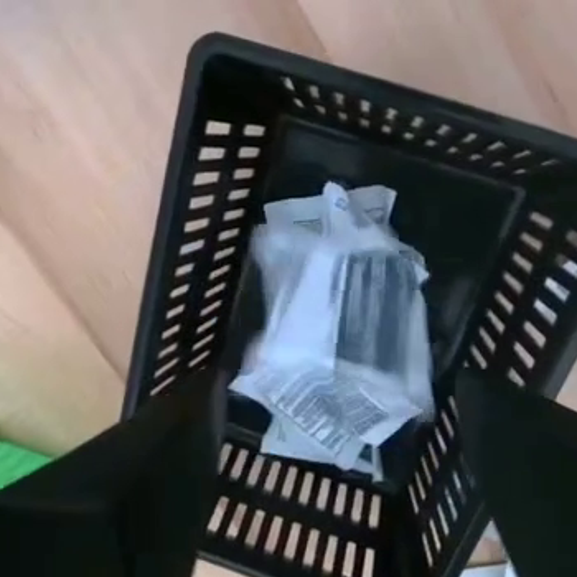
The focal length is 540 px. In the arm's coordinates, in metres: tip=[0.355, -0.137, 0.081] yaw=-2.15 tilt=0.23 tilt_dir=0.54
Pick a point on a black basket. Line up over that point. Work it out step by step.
Black basket: at (384, 314)
Spot straight below the gripper: (371, 312)
Gap right in the picture ≈ 0.004 m
Gap up in the picture ≈ -0.001 m
Picture right, in the arm's axes = (cos(yaw), sin(yaw)) = (cos(-2.15), sin(-2.15)) = (-0.547, -0.837)
Picture up, in the arm's axes = (-sin(yaw), cos(yaw)) = (0.837, -0.547)
Move = gap right * picture right + gap up * picture up = 0.004 * (-0.547, -0.837) + (-0.001) * (0.837, -0.547) = (-0.003, -0.003) m
New position = tip + move = (0.355, -0.137) + (-0.003, -0.003) = (0.352, -0.140) m
Length of the move = sqrt((-0.003)^2 + (-0.003)^2) = 0.004 m
Already lined up (within 0.02 m)? 0.004 < 0.02, so yes
